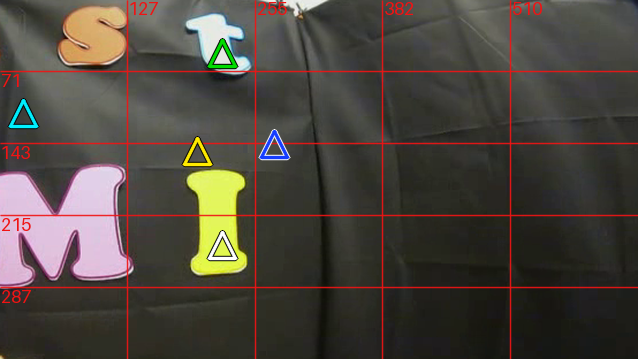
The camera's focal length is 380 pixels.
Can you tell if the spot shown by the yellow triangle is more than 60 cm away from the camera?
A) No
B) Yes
B
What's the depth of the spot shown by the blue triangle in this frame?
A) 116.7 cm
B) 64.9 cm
A
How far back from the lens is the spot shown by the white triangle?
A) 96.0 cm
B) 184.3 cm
A
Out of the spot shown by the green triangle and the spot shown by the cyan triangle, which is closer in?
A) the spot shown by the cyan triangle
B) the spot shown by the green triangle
A
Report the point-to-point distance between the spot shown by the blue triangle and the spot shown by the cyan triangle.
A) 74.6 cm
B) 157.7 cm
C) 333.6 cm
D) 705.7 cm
A
